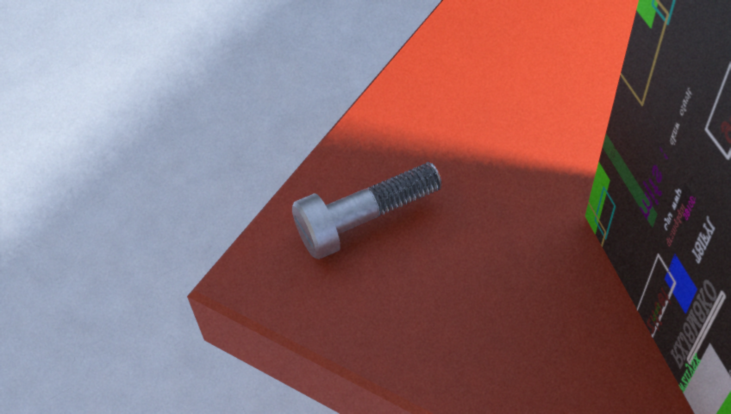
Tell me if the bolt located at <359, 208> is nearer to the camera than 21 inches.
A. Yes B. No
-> A
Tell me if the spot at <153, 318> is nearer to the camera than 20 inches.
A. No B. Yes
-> A
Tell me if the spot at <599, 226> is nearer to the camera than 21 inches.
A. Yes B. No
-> A
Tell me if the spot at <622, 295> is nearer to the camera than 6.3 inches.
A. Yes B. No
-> B
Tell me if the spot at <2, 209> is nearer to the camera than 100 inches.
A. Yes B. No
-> A
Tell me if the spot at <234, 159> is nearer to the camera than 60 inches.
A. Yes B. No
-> A
